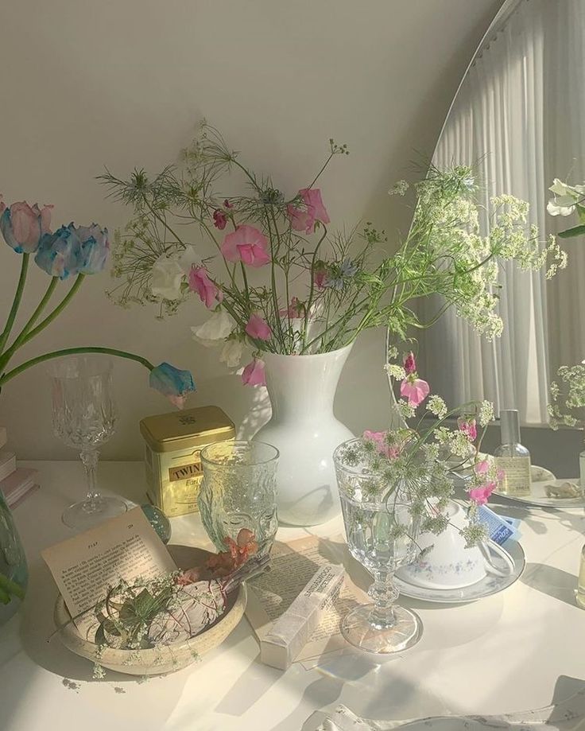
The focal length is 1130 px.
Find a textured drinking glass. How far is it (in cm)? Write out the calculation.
Position in the image: (377, 554)
Edges: (357, 439), (389, 652)
Apparent size = √((389 - 357)² + (652 - 439)²) = 215 px
True size ≈ 16.9 cm
Distance = focal length · true size / apparent size = 1130 · 16.9 / 215 = 88.8 cm
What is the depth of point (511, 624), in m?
0.90
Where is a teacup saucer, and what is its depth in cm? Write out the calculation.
Position in the image: (474, 589)
Edges: (400, 593), (524, 565)
Apparent size = √((524 - 400)² + (593 - 565)²) = 127 px
True size ≈ 10.5 cm
Distance = focal length · true size / apparent size = 1130 · 10.5 / 127 = 93.4 cm
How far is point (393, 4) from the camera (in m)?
1.07
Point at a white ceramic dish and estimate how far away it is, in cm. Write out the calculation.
Position in the image: (157, 654)
Edges: (76, 654), (245, 608)
Apparent size = √((245 - 76)² + (654 - 608)²) = 175 px
True size ≈ 13.0 cm
Distance = focal length · true size / apparent size = 1130 · 13.0 / 175 = 83.9 cm
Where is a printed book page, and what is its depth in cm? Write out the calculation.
Position in the image: (105, 563)
Edges: (60, 592), (154, 530)
Apparent size = √((154 - 60)² + (592 - 530)²) = 113 px
True size ≈ 9.0 cm
Distance = focal length · true size / apparent size = 1130 · 9.0 / 113 = 90.0 cm
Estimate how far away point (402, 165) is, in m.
1.12
